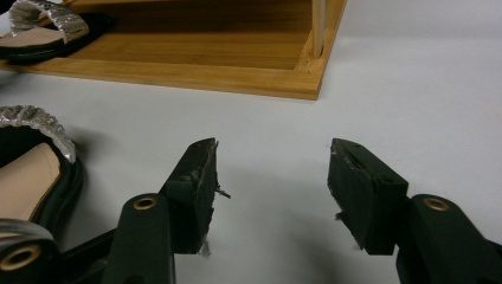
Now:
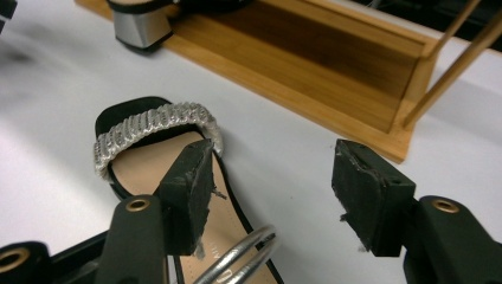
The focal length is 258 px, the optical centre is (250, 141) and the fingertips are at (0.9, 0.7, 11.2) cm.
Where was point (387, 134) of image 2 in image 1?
[292, 69]
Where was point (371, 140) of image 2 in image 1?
[271, 82]
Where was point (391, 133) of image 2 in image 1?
[297, 67]
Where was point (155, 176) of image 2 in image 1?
out of view
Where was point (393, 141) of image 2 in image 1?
[300, 74]
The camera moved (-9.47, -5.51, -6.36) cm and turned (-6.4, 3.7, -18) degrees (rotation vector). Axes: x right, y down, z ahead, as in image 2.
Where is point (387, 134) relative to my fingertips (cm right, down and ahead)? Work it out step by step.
Same point in image 1: (292, 69)
Lens distortion: small
Corrected for the turn = (292, 69) rotated by (6.4, -3.7, 18) degrees = (302, 53)
Disparity in x = 302 - 387 = -85 px
Pixels from centre = 302 - 250 = 52 px
Depth = (focal length × move right - pixels from centre × move ahead) / disparity = (258 × (-9.47) - 52 × (-6.36)) / (-85) = (-2443.26 - (-330.72)) / (-85) = -2112.54 / (-85) = 24.9 cm
Right of the camera = (x - centre x) × depth / focal length = (387 - 250) × 24.9 / 258 = 13.2 cm
Down from the camera = (y - centre y) × depth / focal length = (134 - 141) × 24.9 / 258 = -0.7 cm
Offset = (right, down, depth) - fingertips = (13.2, -0.7, 24.9) - (0.9, 0.7, 11.2) = (12.3, -1.4, 13.7) cm
Would closing now pinch that exact spot? no
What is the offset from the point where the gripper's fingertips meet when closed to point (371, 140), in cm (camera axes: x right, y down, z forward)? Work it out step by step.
Same point in image 1: (271, 82)
Lens distortion: small
Corrected for the turn = (271, 82) rotated by (6.4, -3.7, 18) degrees = (277, 59)
Disparity in x = 277 - 371 = -94 px
Pixels from centre = 277 - 250 = 27 px
Depth = (focal length × move right - pixels from centre × move ahead) / disparity = (258 × (-9.47) - 27 × (-6.36)) / (-94) = (-2443.26 - (-171.72)) / (-94) = -2271.54 / (-94) = 24.2 cm
Right of the camera = (x - centre x) × depth / focal length = (371 - 250) × 24.2 / 258 = 11.3 cm
Down from the camera = (y - centre y) × depth / focal length = (140 - 141) × 24.2 / 258 = -0.1 cm
Offset = (right, down, depth) - fingertips = (11.3, -0.1, 24.2) - (0.9, 0.7, 11.2) = (10.4, -0.8, 13.0) cm
Would closing now pinch that exact spot? no
